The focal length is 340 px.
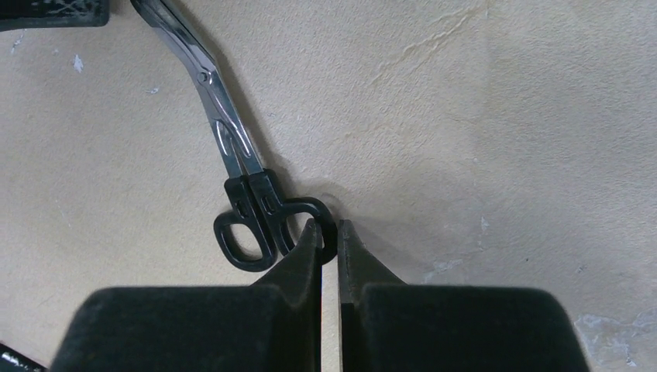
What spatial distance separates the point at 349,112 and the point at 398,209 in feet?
0.153

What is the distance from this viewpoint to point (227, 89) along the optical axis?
0.138 meters

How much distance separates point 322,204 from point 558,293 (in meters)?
0.112

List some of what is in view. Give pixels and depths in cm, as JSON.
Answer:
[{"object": "scissors", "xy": [225, 116], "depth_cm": 14.1}]

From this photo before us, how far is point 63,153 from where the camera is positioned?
0.169m

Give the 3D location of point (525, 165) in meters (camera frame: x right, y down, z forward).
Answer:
(0.074, -0.010, 0.130)

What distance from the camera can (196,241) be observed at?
6.86 inches

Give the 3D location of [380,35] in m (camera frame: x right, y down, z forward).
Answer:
(0.017, -0.057, 0.122)

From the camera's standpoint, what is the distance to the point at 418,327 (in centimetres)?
3.2

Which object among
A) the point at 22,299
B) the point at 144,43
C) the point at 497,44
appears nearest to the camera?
the point at 497,44

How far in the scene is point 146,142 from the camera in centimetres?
15.8

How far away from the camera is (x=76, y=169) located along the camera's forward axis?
0.172 m

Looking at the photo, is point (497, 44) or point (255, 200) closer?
point (497, 44)

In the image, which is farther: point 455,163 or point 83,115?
point 83,115

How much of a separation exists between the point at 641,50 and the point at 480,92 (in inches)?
1.99

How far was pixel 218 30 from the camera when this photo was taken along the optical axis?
0.435 ft

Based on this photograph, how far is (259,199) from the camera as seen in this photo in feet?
0.491
